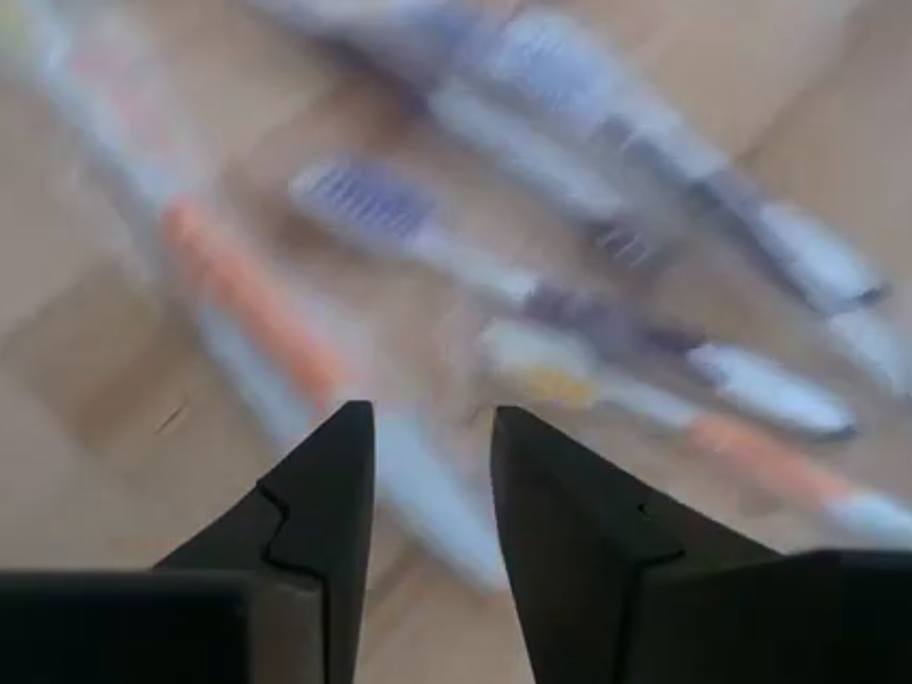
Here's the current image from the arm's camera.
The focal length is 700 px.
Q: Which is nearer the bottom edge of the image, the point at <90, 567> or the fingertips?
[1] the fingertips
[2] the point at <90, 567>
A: [2]
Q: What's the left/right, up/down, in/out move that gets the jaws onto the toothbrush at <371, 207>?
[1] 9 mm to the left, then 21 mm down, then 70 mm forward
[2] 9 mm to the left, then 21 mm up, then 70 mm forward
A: [2]
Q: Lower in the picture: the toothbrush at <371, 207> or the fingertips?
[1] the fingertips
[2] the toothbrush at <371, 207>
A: [1]
